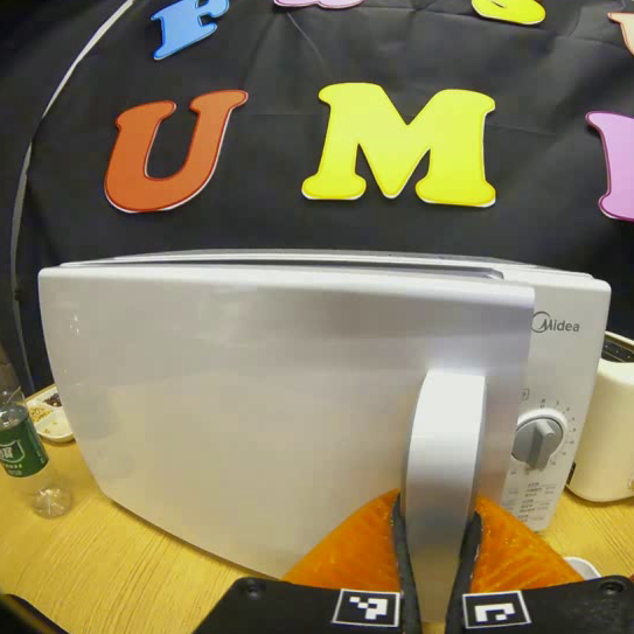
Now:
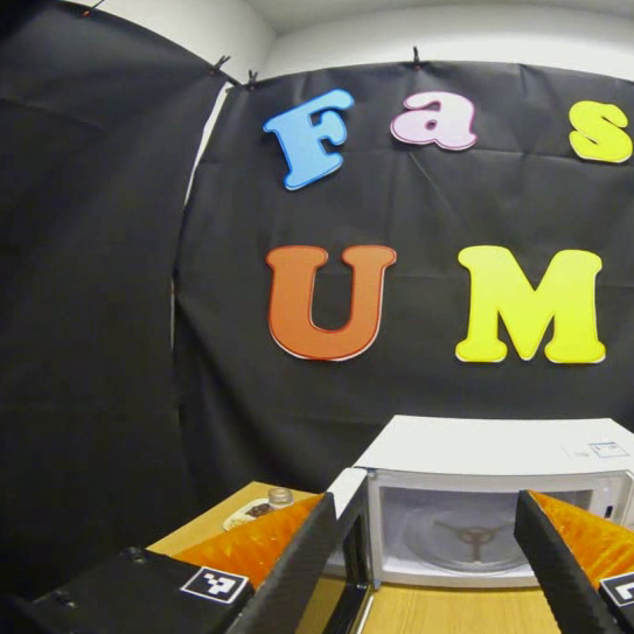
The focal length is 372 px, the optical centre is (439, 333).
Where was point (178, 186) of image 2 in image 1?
[55, 79]
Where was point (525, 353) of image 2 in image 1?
[390, 189]
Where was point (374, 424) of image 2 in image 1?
hidden
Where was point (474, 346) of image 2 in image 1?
[325, 181]
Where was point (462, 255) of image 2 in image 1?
[324, 92]
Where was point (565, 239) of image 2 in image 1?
[452, 80]
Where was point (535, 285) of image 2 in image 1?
[408, 119]
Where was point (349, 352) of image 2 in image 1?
[180, 198]
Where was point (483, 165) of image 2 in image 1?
[367, 18]
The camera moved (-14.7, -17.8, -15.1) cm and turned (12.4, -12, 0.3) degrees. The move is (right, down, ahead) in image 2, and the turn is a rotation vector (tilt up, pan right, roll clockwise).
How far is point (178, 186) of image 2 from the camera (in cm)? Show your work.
Same point in image 1: (55, 79)
Lens distortion: too large to triangulate
Depth by eye ≈ 69.2 cm
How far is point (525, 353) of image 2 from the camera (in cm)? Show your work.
Same point in image 1: (390, 189)
Lens distortion: too large to triangulate
Depth by eye ≈ 79.8 cm
